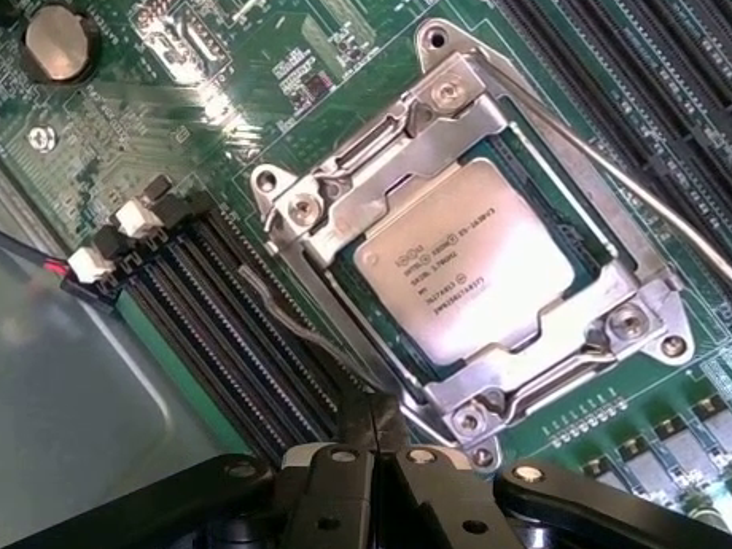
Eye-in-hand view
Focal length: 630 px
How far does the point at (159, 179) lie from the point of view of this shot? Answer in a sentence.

The point at (159, 179) lies at roughly 17.2 cm from the camera.

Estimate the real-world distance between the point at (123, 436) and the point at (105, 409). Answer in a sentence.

The estimated distance from the point at (105, 409) to the point at (123, 436) is 0.9 cm.

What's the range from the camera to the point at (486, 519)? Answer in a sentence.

The point at (486, 519) lies at roughly 8.7 cm from the camera.

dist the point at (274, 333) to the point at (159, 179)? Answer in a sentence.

As the crow flies, the point at (274, 333) to the point at (159, 179) is 5.4 cm.

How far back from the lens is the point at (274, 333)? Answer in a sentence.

The distance between the lens and the point at (274, 333) is 17.6 cm.

